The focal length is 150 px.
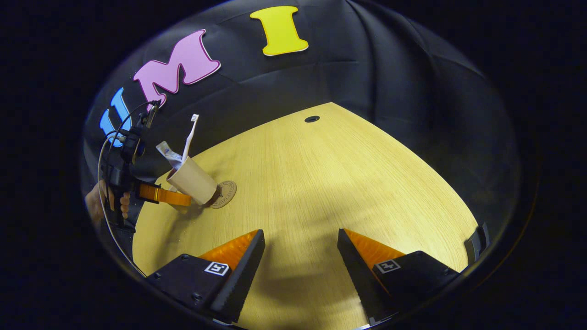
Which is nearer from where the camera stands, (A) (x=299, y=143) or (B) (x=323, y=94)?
(A) (x=299, y=143)

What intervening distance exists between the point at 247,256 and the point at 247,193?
21.6 centimetres

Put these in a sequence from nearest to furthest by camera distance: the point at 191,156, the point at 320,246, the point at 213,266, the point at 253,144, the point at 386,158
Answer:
the point at 213,266, the point at 320,246, the point at 386,158, the point at 253,144, the point at 191,156

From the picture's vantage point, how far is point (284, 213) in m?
0.23

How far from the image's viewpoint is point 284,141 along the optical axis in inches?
16.25

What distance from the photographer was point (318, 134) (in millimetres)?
384

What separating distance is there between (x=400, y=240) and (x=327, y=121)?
1.332 feet

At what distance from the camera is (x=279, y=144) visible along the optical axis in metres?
0.41

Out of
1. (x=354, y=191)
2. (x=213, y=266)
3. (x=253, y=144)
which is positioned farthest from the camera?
(x=253, y=144)

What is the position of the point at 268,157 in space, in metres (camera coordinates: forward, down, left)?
(0.376, -0.034, 0.068)

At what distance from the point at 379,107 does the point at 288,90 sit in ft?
1.19

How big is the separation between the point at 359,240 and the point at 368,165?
0.592 feet

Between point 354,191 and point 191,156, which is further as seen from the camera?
point 191,156

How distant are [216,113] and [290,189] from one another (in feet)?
1.51

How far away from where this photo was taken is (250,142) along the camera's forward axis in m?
0.48

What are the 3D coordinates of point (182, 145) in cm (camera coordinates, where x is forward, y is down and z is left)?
(52.9, -12.2, 51.7)

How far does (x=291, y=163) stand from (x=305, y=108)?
1.175 ft

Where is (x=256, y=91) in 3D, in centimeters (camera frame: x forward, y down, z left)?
(45.7, -32.0, 13.9)

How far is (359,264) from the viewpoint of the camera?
7.8cm

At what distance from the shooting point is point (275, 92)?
1.567ft

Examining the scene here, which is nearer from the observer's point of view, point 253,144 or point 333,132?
point 333,132

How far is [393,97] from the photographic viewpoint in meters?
0.39

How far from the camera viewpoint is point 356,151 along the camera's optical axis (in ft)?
0.95
